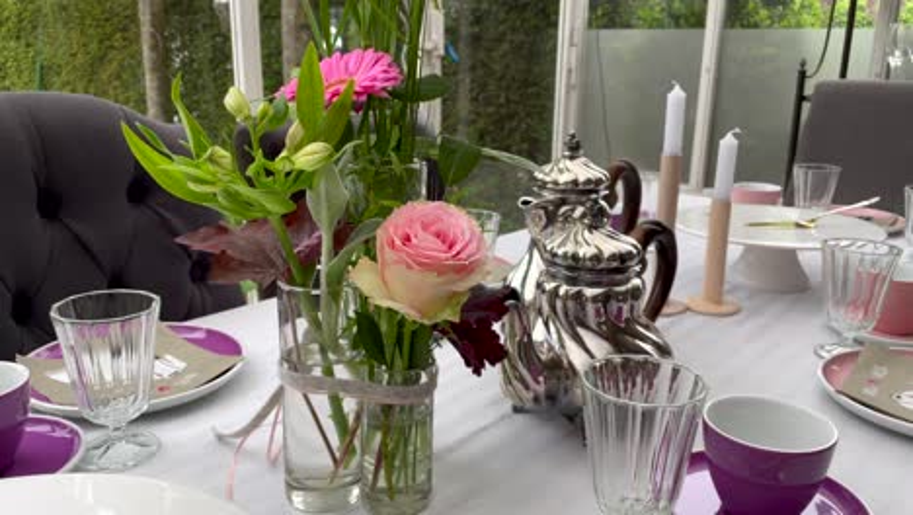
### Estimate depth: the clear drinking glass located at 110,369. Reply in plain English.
Looks like 0.998 m.

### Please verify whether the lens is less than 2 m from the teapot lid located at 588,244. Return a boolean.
True

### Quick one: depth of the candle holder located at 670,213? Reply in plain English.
Somewhere near 1.431 m.

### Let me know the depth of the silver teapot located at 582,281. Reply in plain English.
Close to 1.034 m.

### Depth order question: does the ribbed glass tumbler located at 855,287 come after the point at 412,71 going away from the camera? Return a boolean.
True

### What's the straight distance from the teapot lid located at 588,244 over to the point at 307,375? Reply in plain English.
Close to 0.275 m.

